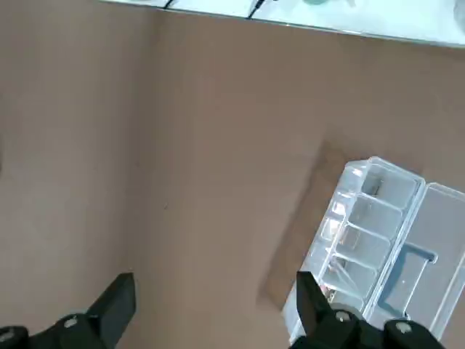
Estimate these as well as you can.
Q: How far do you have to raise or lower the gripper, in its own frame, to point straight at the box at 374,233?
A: Move 8.9 centimeters down.
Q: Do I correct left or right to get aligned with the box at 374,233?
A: For the box at 374,233, it's right.
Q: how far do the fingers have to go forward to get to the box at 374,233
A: Something like 34.3 centimeters.
